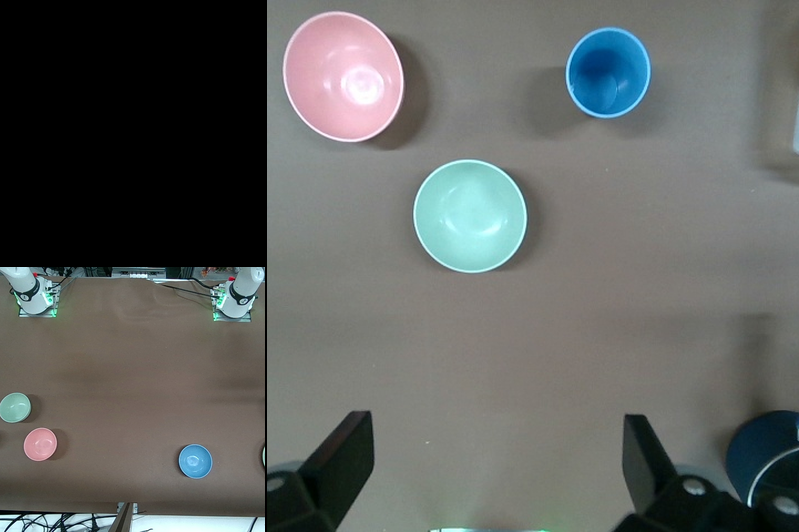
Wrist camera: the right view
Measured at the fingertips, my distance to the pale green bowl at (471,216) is 16.6 in.
